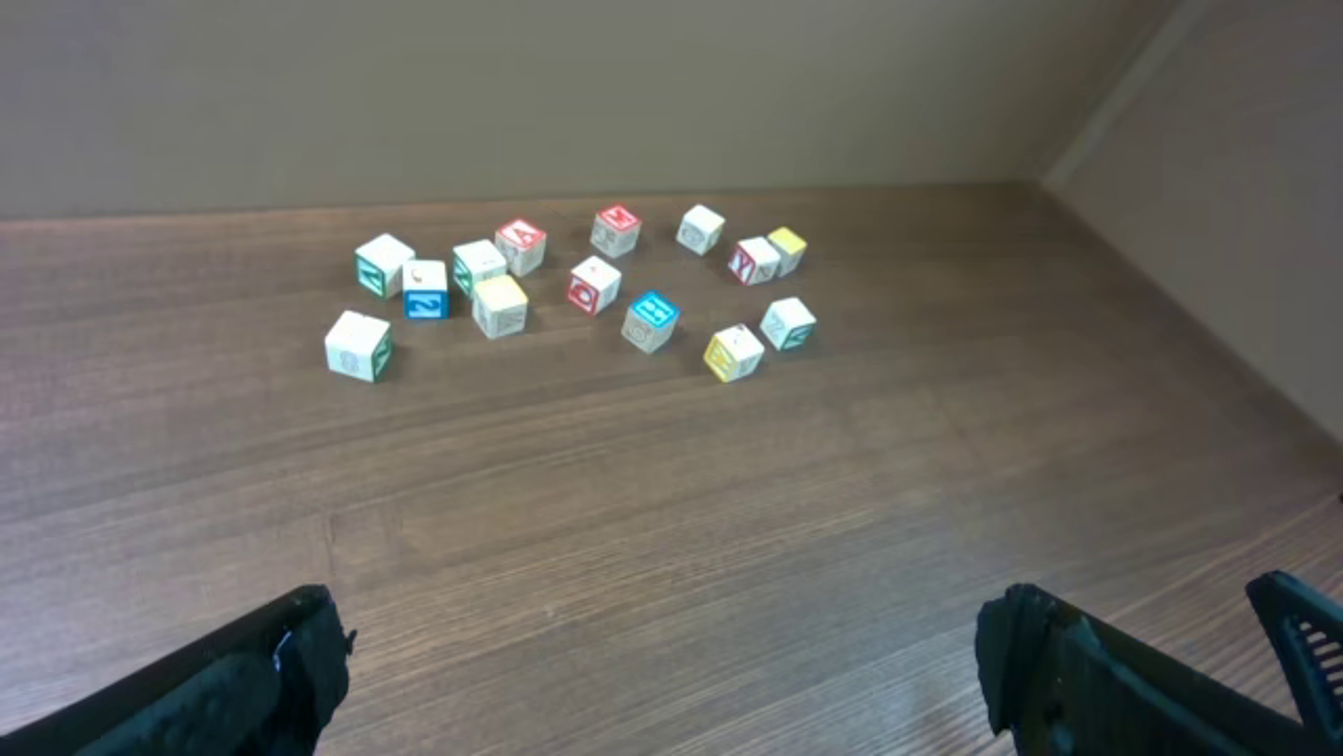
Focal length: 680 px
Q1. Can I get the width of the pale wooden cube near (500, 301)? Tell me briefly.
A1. 4.1 cm, roughly.

